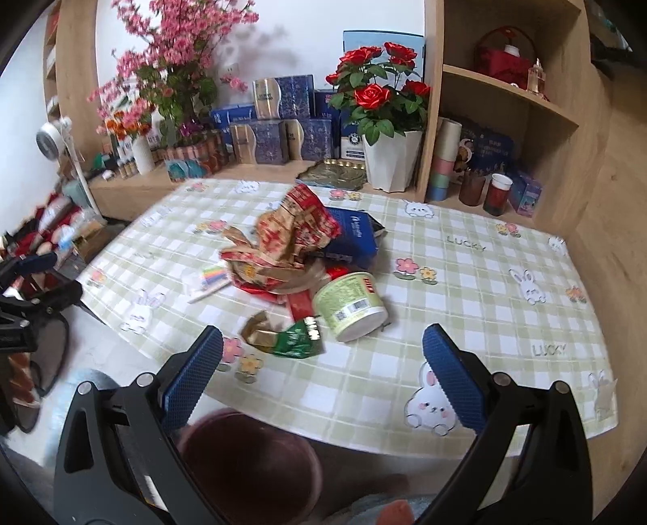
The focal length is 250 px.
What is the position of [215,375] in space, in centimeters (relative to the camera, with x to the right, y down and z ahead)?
(-14.1, 15.1, 27.5)

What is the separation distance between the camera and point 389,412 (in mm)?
240

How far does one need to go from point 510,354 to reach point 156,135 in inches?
63.81

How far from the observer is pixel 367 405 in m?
0.25

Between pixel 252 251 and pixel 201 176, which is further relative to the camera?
pixel 201 176

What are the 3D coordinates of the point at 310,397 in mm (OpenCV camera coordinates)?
(-16, 162, 259)

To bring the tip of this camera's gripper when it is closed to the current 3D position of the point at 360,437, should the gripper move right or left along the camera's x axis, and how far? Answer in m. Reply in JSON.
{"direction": "right", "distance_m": 0.039}

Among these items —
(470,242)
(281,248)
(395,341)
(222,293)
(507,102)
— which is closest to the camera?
(281,248)

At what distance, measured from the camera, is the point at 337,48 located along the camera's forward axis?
66.4 centimetres

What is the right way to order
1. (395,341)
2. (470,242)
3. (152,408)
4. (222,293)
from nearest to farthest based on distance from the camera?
1. (152,408)
2. (395,341)
3. (222,293)
4. (470,242)

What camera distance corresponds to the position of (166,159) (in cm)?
76.2

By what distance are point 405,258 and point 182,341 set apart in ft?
1.30

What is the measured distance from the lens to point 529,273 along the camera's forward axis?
1.284ft

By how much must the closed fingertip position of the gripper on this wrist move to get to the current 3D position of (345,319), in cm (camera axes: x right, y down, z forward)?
(2.3, 3.0, 14.1)

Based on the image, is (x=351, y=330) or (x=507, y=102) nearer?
(x=351, y=330)

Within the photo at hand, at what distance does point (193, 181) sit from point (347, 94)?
56.5 cm

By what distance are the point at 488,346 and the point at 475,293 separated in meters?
0.10

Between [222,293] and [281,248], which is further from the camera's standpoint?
[222,293]

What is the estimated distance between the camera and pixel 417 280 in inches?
15.44

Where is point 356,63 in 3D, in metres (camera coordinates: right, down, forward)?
(0.071, -0.432, 0.422)

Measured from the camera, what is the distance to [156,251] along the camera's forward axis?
0.46 m

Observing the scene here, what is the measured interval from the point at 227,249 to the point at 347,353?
0.21 meters

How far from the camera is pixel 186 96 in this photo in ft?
2.62

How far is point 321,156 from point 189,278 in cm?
64.3

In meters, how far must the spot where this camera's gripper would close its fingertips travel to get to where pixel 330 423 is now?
0.18

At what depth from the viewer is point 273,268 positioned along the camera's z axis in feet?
0.86

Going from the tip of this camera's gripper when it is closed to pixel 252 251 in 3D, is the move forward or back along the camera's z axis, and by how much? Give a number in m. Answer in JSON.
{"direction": "forward", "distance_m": 0.149}
